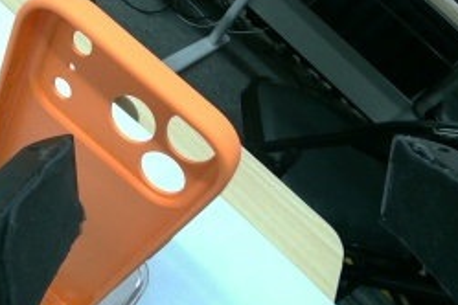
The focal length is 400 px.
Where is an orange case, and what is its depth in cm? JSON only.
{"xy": [70, 45], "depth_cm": 11.9}
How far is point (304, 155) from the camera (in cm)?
71.9
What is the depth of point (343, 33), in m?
1.63
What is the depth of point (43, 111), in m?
0.14
